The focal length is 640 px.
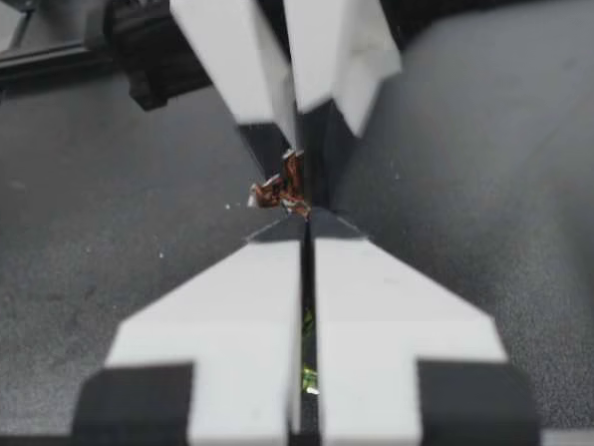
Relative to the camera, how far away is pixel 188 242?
0.43 metres

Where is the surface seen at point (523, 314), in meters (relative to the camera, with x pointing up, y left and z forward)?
(-0.052, -0.128, 0.358)

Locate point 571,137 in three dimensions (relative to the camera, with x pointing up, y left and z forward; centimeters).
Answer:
(5.9, -19.0, 43.9)

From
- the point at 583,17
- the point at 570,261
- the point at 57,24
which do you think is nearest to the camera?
the point at 570,261

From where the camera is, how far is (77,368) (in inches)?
15.17

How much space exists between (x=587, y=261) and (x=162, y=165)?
0.31 m

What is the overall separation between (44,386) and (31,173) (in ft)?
0.65

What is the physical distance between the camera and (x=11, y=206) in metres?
0.49

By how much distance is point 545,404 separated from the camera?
1.062 feet

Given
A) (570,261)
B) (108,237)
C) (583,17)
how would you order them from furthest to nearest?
(583,17)
(108,237)
(570,261)

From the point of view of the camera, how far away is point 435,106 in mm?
482

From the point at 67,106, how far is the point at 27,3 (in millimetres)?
208

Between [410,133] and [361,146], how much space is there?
3.7cm

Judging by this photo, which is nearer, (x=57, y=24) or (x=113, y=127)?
(x=113, y=127)

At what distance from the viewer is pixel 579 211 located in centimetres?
39.8

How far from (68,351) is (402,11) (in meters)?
0.39

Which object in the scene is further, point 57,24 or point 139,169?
point 57,24

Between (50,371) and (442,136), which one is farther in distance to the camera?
(442,136)

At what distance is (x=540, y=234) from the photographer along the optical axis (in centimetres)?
39.1

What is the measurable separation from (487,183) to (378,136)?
0.295ft

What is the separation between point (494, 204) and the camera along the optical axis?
41.2 cm

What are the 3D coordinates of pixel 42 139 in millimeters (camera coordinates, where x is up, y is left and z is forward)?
(71, 214, 537)

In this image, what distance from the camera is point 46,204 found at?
484 mm
